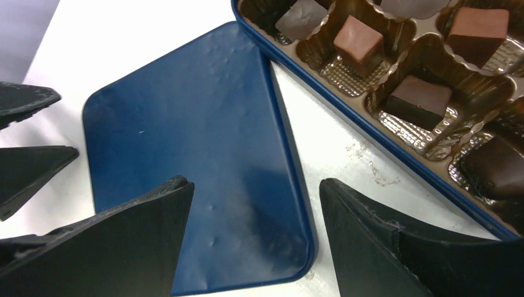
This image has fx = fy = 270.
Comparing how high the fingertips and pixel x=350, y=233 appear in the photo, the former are higher.
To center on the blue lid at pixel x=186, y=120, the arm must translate left.
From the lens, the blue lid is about 214 millimeters away.
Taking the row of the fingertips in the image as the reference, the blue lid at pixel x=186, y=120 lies above it.
